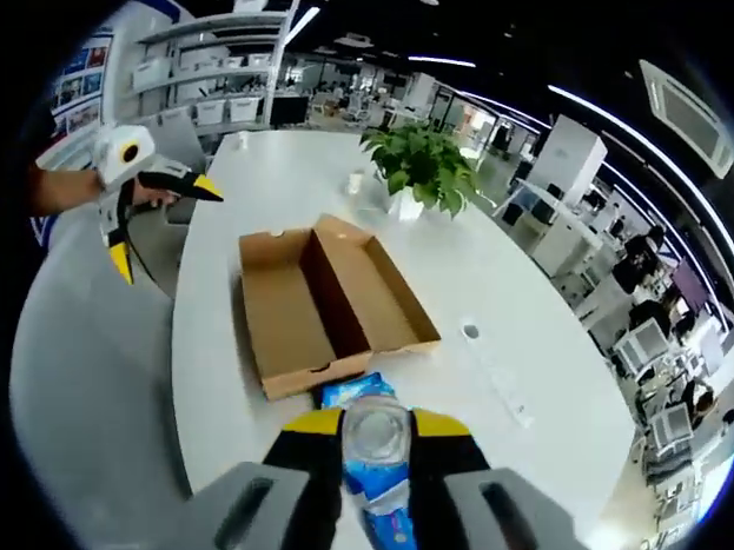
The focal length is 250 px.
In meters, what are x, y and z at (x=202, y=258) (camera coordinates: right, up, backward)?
(-0.376, 0.045, -0.476)

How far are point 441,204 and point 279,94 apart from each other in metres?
2.511

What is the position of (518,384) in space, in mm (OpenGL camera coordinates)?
(335, -237, -434)

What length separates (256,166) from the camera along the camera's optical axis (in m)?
0.882

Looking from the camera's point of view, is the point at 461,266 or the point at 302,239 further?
the point at 461,266

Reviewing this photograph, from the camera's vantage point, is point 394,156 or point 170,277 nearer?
point 394,156

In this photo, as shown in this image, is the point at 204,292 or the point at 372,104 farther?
the point at 372,104

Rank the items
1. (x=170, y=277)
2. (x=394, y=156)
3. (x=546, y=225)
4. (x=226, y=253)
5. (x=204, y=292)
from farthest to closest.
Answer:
(x=546, y=225), (x=170, y=277), (x=394, y=156), (x=226, y=253), (x=204, y=292)

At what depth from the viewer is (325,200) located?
30.37 inches

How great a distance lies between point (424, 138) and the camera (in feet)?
1.957

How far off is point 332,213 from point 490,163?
612.3cm

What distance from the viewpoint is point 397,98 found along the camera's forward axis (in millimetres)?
5140

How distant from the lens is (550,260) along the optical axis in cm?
250.0

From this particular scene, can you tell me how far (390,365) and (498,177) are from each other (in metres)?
6.062

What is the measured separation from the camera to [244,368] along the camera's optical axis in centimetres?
33.9

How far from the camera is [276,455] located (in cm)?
5.8

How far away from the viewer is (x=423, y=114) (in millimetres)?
5203

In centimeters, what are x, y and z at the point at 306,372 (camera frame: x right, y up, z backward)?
(-7.5, -11.9, -28.3)

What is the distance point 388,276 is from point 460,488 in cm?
49.2

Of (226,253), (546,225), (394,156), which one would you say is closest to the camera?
(226,253)

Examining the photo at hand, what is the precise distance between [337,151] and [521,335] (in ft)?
3.940

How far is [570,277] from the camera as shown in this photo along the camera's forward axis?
243.1 cm

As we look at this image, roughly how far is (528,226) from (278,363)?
4.643 metres
